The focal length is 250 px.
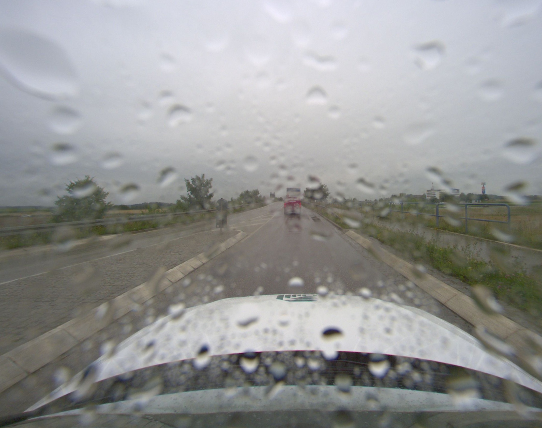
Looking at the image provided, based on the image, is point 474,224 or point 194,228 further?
point 194,228

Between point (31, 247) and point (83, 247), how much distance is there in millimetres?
1527

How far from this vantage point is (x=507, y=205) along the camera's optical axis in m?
7.15

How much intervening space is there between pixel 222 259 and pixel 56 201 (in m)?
17.2

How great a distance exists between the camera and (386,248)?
22.5 ft

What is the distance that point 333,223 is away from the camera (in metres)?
16.0

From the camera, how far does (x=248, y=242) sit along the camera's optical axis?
948 cm

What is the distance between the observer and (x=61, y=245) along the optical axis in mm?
10786

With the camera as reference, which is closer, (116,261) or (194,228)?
(116,261)

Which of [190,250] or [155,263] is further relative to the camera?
[190,250]

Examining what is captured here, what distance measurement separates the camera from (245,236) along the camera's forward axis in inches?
443

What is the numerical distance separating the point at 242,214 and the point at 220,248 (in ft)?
73.7

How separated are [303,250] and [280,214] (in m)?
19.5

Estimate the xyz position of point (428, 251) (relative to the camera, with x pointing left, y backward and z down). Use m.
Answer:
(-3.62, -5.37, 0.85)

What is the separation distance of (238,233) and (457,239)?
8.37m

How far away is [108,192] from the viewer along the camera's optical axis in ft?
66.9

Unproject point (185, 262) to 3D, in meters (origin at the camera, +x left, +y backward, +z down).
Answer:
(1.96, -6.09, 1.11)

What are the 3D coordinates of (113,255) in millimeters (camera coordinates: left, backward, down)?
(4211, -7185, 1091)

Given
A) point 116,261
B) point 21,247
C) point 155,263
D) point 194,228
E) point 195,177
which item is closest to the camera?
point 155,263

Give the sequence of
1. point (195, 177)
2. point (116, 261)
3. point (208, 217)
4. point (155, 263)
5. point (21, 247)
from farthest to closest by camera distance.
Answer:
point (195, 177) > point (208, 217) > point (21, 247) > point (116, 261) > point (155, 263)

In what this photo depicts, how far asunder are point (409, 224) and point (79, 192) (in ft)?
72.2

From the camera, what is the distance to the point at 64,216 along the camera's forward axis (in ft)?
58.8

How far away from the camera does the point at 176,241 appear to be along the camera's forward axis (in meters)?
9.44
